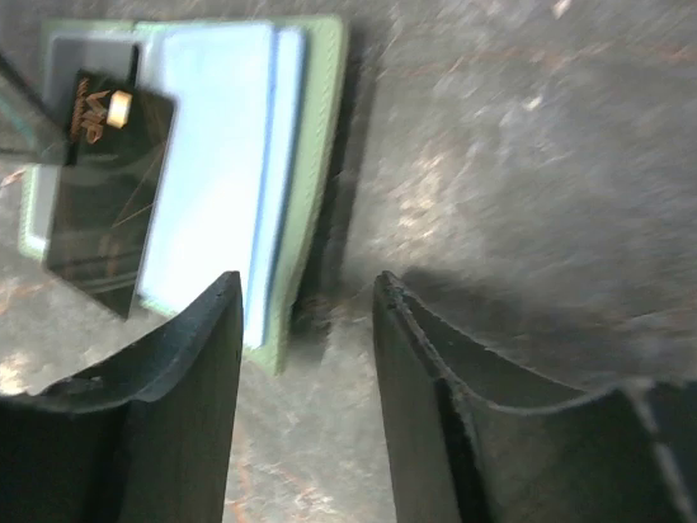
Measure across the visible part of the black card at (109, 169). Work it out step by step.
True size ≈ 8.2 cm
Edges: (85, 292), (127, 85)
Size in the image = √((127 - 85)² + (292 - 85)²) = 211 px
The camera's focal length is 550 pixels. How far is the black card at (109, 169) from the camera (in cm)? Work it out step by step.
Distance = focal length · true size / size in the image = 550 · 8.2 / 211 = 21.4 cm
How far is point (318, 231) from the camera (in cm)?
16.8
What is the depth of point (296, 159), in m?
0.156
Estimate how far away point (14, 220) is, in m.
0.258
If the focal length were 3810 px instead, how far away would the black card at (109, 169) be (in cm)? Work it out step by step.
Distance = focal length · true size / size in the image = 3810 · 8.2 / 211 = 148.1 cm
